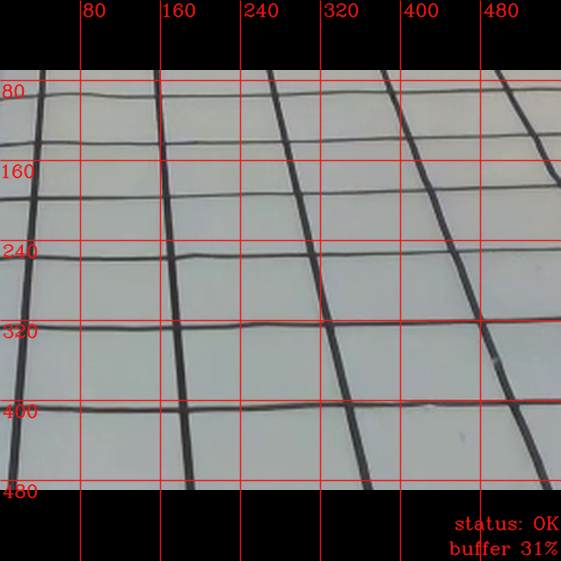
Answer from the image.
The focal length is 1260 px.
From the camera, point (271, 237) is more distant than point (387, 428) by 0.082 metres.
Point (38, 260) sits 0.466 metres from the camera.
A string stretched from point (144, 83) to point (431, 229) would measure 0.160 metres.
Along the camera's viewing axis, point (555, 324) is 0.466 metres out.
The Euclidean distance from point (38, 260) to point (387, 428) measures 0.147 metres.
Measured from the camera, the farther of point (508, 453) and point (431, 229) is point (431, 229).
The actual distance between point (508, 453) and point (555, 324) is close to 0.074 metres.
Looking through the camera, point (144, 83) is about 0.587 metres away.
